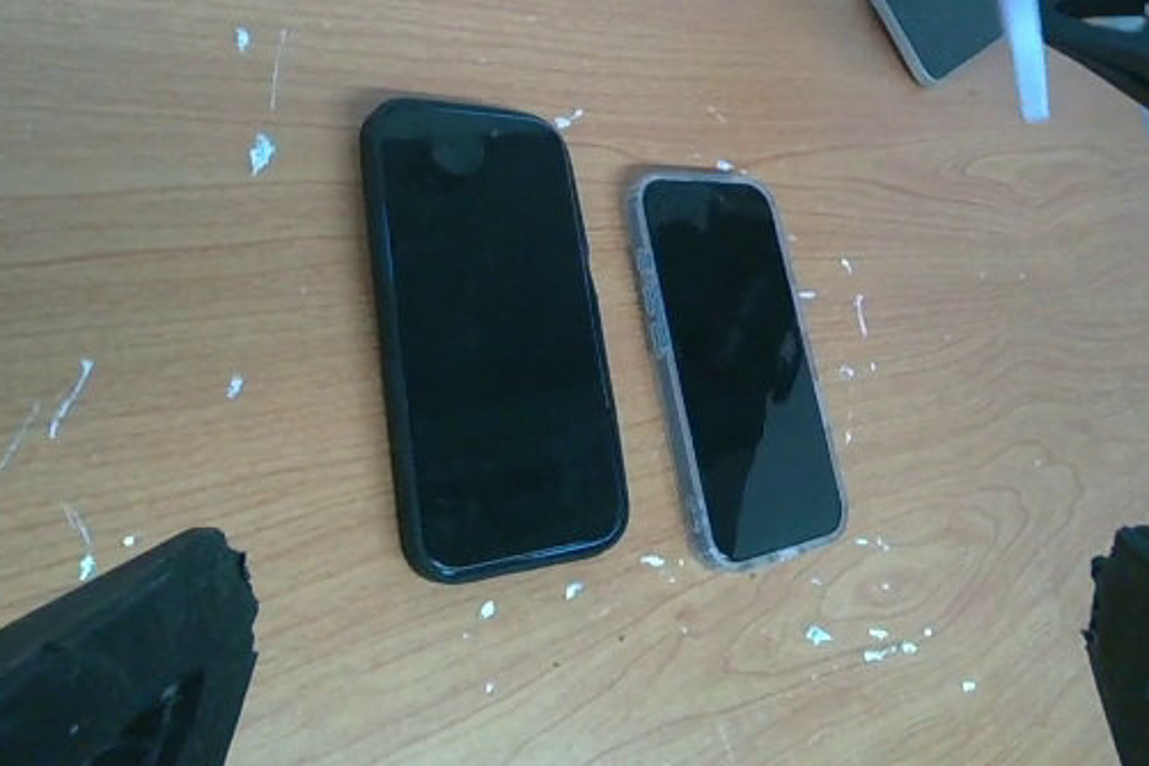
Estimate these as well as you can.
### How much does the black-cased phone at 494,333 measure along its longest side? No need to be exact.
152 mm

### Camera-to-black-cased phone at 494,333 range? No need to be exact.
286 mm

